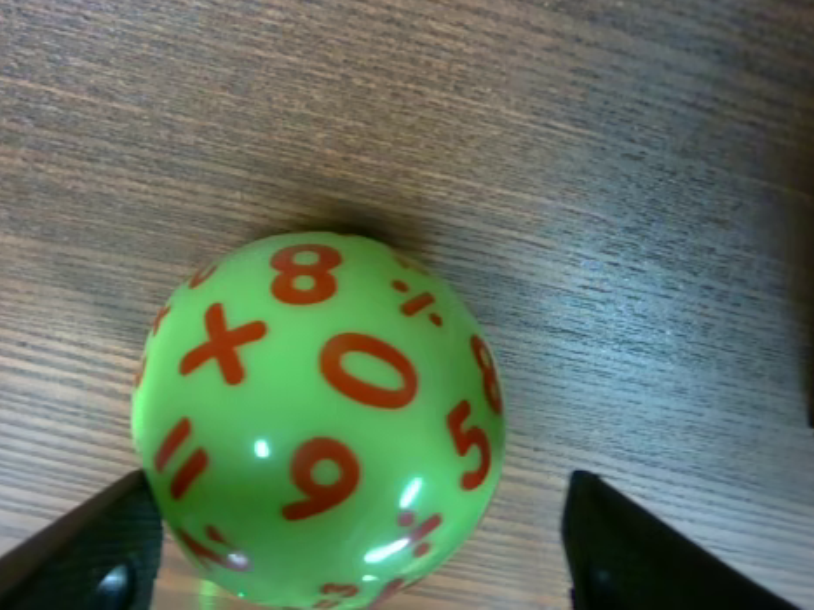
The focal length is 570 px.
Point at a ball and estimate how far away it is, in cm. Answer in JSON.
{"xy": [318, 420], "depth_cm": 7.8}
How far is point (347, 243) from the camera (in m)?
0.10
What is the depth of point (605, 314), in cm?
12.6
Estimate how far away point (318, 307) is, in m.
0.08
